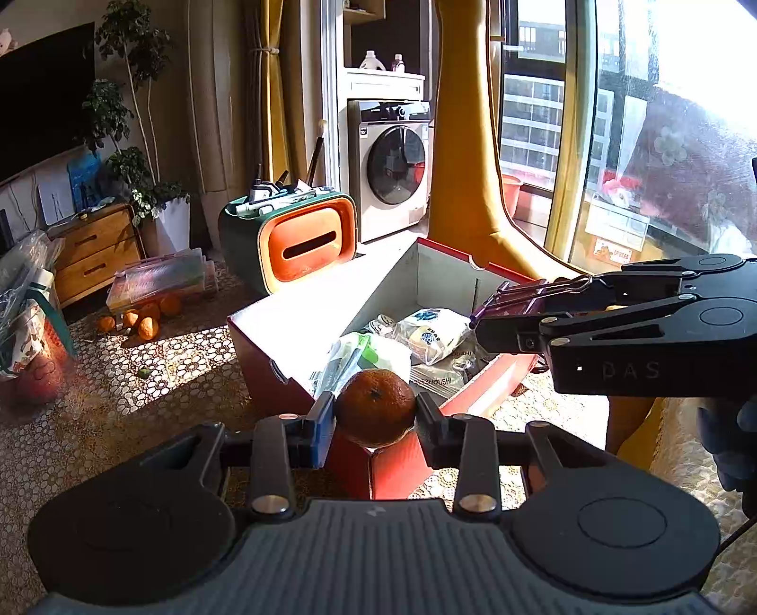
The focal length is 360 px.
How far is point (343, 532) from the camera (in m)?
0.052
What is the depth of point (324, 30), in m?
1.218
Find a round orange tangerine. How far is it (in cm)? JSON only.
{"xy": [375, 408], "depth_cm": 13.0}
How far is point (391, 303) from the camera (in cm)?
48.3
